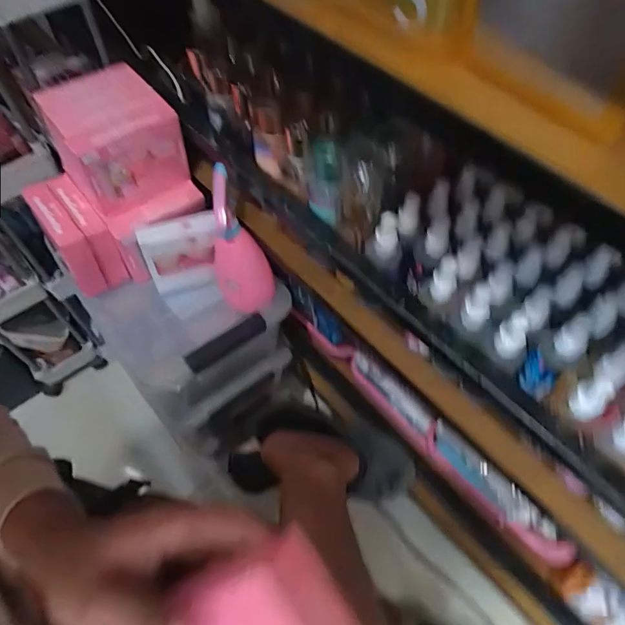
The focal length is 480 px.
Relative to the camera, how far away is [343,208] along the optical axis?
0.551 meters

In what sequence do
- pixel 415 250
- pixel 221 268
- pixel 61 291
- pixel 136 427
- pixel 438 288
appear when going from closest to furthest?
pixel 438 288
pixel 415 250
pixel 221 268
pixel 61 291
pixel 136 427

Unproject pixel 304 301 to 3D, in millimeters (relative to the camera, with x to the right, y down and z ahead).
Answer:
(-16, -22, 952)

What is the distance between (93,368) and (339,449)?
2.739ft

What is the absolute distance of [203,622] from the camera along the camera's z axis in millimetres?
212

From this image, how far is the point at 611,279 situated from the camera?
1.650 feet

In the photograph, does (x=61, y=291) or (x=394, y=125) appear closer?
(x=394, y=125)

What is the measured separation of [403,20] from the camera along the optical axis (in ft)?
1.090

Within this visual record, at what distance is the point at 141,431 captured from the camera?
126.8 cm

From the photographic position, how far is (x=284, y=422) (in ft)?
2.196

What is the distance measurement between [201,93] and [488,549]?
0.818 metres

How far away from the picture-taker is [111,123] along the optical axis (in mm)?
669

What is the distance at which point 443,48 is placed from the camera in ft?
1.037

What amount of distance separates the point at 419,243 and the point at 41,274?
768 mm

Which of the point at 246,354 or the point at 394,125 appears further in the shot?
the point at 246,354

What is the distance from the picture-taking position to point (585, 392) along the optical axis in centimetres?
41.8

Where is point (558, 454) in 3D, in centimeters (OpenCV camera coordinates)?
(21.5, 12.4, 42.5)

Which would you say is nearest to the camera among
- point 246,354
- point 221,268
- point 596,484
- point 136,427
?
point 596,484

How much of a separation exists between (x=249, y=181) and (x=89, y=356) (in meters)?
0.809

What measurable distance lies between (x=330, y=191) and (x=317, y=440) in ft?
1.072

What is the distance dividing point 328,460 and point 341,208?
321 mm

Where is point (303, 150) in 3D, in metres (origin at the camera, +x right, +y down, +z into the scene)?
(-0.011, -0.192, 0.574)
